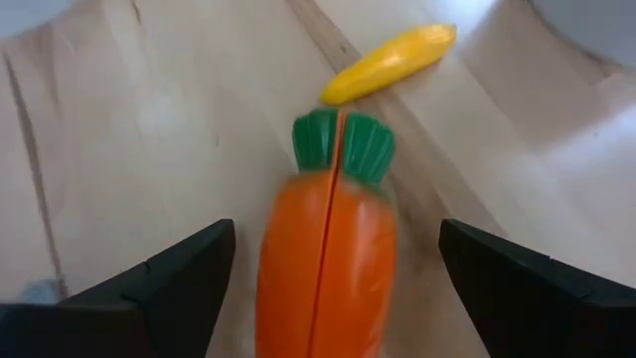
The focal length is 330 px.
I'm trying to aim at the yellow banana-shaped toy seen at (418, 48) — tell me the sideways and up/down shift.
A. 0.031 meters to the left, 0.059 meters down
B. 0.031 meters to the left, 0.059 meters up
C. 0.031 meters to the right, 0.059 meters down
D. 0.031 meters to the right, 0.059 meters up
D
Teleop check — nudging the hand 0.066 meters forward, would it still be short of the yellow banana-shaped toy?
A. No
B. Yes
A
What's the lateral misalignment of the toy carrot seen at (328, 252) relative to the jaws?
0.008 meters to the left
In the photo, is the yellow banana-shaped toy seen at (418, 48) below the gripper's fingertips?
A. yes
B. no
B
